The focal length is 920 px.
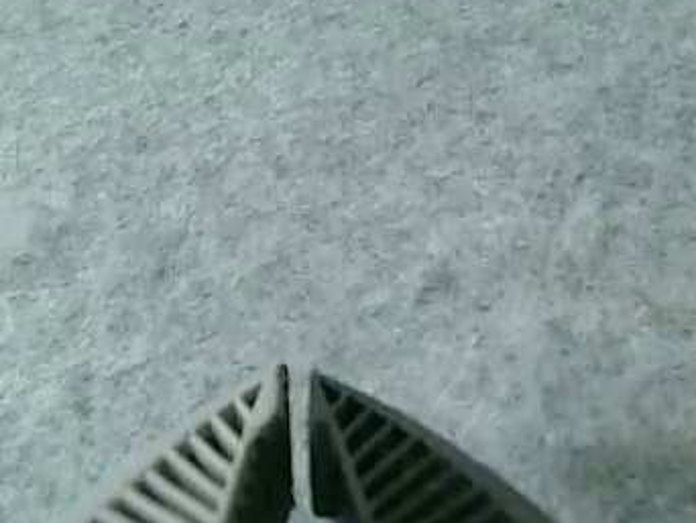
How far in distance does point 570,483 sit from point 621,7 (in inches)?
5.46

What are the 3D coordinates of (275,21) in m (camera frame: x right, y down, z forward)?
(-0.024, -0.081, 0.308)

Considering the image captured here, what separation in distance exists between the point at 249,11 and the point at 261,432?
230mm

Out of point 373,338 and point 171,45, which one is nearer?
point 373,338

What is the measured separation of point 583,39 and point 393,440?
0.171 meters

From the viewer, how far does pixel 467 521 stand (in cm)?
9.8

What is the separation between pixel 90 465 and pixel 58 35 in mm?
186

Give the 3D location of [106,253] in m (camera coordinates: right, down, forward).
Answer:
(-0.071, -0.002, 0.273)

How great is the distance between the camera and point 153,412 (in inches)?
9.23

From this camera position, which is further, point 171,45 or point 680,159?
point 171,45

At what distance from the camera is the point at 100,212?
28.5cm

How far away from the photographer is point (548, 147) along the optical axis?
233 millimetres

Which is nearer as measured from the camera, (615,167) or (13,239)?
(615,167)

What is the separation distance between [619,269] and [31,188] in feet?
0.635

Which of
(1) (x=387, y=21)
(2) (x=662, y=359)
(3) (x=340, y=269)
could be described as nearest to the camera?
(2) (x=662, y=359)

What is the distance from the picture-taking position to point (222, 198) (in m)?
0.268

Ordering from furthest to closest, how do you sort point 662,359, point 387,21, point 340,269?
1. point 387,21
2. point 340,269
3. point 662,359

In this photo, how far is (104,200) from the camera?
0.943 feet

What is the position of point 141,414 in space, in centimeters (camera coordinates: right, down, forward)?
(-5.2, 3.9, 23.6)

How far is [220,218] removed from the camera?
264mm

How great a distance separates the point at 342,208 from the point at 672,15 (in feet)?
0.338

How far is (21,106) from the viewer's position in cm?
33.4

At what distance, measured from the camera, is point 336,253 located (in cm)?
24.0
